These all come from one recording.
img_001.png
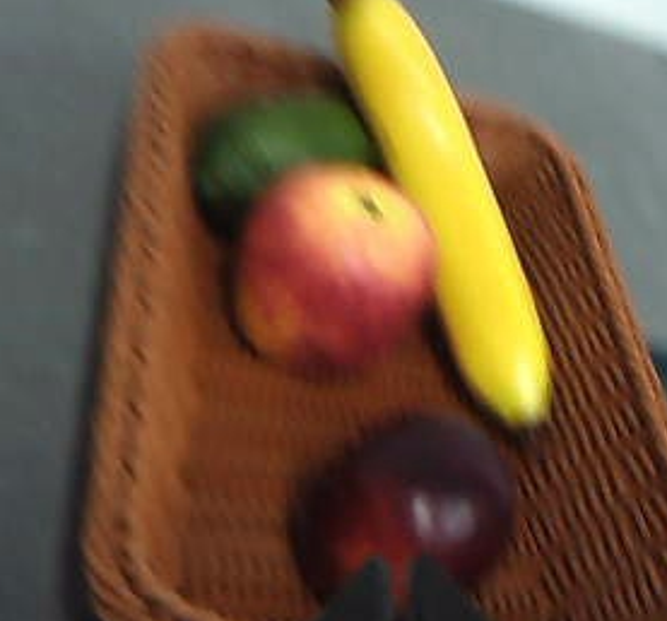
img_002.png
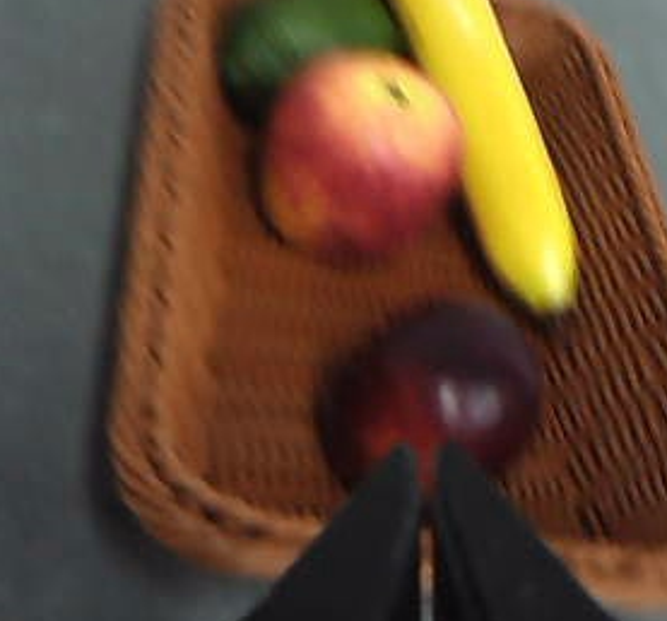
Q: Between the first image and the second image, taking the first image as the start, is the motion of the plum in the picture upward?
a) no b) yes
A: b
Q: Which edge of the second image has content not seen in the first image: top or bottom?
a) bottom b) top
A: a
